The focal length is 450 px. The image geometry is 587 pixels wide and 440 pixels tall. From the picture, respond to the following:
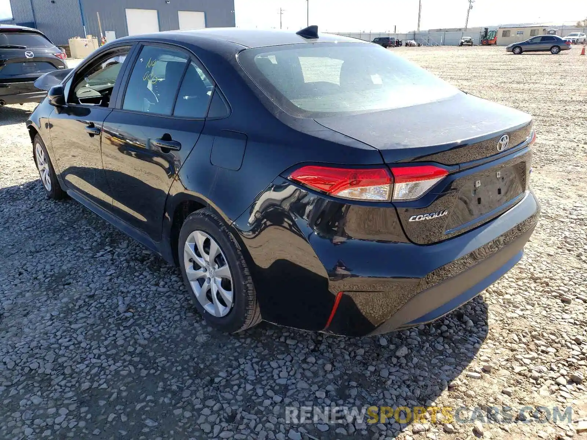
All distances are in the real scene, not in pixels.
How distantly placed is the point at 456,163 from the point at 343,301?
31.0 inches

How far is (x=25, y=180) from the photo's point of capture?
558 centimetres

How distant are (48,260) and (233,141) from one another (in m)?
2.21

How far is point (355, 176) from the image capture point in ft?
6.11

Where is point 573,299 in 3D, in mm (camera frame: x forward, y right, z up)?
(2955, 1848, -526)

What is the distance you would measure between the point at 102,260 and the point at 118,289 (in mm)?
517

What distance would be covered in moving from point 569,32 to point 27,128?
268ft

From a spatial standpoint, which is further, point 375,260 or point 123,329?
point 123,329

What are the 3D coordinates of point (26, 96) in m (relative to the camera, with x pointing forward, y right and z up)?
(8.44, -5.02, 2.32)

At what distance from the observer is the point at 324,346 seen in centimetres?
258

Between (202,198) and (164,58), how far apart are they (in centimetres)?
115

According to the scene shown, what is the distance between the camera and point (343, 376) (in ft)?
7.72

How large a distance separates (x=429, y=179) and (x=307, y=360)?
1212mm

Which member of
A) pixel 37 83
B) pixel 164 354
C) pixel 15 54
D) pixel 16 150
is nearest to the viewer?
pixel 164 354

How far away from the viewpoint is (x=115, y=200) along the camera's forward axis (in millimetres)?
3406

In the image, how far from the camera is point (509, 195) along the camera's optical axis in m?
2.38

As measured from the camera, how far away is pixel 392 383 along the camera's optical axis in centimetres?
230

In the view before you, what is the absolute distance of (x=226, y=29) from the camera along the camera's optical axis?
3121mm

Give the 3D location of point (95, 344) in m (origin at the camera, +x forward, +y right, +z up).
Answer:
(2.61, -1.15, -0.72)

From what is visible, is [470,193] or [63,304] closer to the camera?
[470,193]

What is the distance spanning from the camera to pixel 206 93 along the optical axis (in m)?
2.56

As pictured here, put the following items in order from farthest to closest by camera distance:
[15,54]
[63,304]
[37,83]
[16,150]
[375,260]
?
[15,54] → [16,150] → [37,83] → [63,304] → [375,260]

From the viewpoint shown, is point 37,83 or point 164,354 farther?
point 37,83
